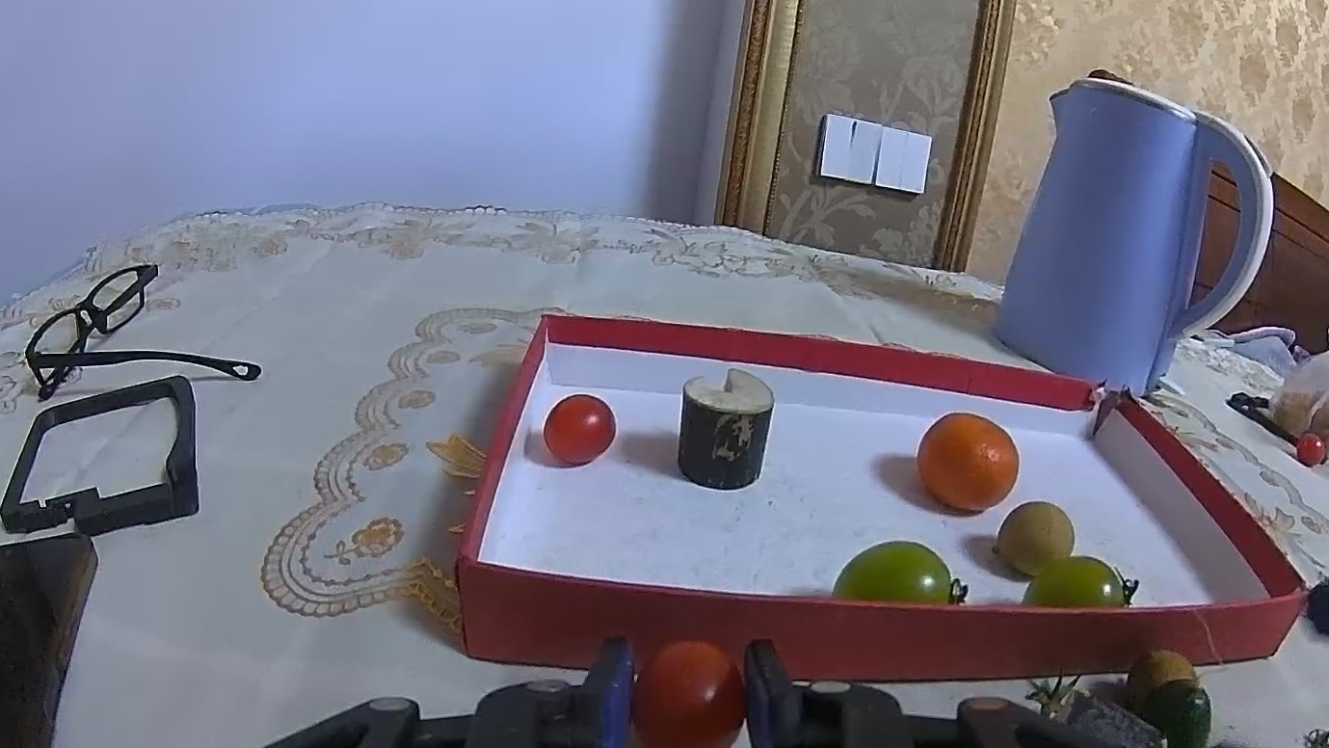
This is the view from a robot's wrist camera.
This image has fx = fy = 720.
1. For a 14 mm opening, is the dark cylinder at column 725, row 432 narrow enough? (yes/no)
No.
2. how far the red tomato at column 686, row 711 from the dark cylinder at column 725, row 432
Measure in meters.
0.145 m.
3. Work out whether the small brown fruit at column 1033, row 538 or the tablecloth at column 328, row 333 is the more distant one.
The tablecloth.
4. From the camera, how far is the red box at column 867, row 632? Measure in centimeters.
18.2 cm.
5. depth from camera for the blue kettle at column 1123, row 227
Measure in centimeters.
42.6 cm.
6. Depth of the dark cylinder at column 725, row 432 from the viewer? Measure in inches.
10.3 in.
